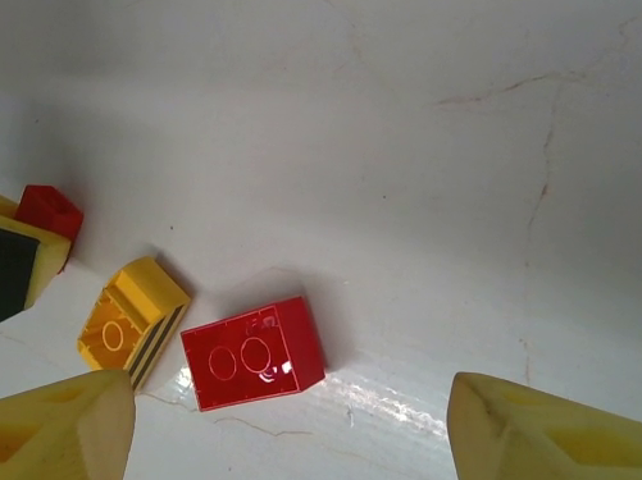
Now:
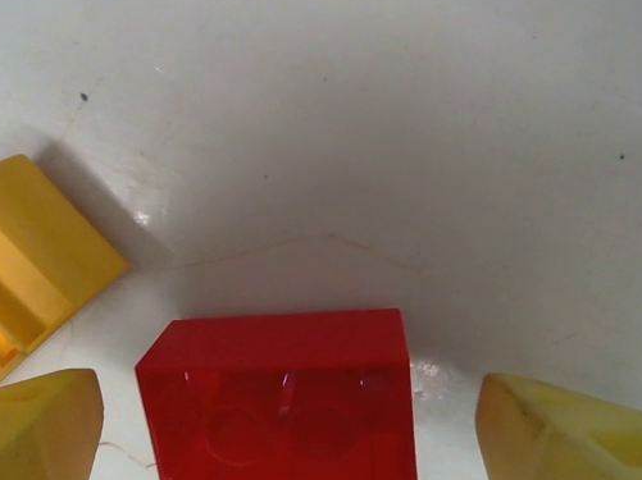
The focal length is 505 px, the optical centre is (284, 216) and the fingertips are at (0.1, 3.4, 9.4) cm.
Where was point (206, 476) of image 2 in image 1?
[214, 388]
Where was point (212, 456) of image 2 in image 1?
[215, 376]
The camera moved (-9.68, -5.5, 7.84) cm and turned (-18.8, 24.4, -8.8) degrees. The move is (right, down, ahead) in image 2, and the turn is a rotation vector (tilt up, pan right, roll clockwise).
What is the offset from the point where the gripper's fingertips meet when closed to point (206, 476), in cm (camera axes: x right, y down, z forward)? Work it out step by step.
Match in image 1: (214, 388)
Lens distortion: small
Corrected for the turn = (214, 388) rotated by (18.8, -24.4, 8.8) degrees = (-42, 196)
Shift in y = 196 - 476 = -280 px
Pixels from centre = 196 - 216 = -20 px
Depth = (focal length × move down - pixels from centre × move ahead) / shift = (505 × (-5.5) - (-20) × 7.84) / (-280) = (-2777.5 - (-156.8)) / (-280) = -2620.7 / (-280) = 9.4 cm
Right of the camera = (x - centre x) × depth / focal length = (206 - 284) × 9.4 / 505 = -1.5 cm
Down from the camera = (y - centre y) × depth / focal length = (476 - 216) × 9.4 / 505 = 4.8 cm
Offset = (right, down, depth) - fingertips = (-1.5, 4.8, 9.4) - (0.1, 3.4, 9.4) = (-1.6, 1.4, 0.0) cm
Between the fingers? maybe
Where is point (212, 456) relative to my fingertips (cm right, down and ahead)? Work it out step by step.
Match in image 1: (215, 376)
Lens distortion: small
Corrected for the turn = (215, 376) rotated by (18.8, -24.4, 8.8) degrees = (-40, 184)
Shift in y = 184 - 456 = -272 px
Pixels from centre = 184 - 216 = -32 px
Depth = (focal length × move down - pixels from centre × move ahead) / shift = (505 × (-5.5) - (-32) × 7.84) / (-272) = (-2777.5 - (-250.88)) / (-272) = -2526.62 / (-272) = 9.3 cm
Right of the camera = (x - centre x) × depth / focal length = (212 - 284) × 9.3 / 505 = -1.3 cm
Down from the camera = (y - centre y) × depth / focal length = (456 - 216) × 9.3 / 505 = 4.4 cm
Offset = (right, down, depth) - fingertips = (-1.3, 4.4, 9.3) - (0.1, 3.4, 9.4) = (-1.4, 1.0, -0.1) cm
Between the fingers? yes
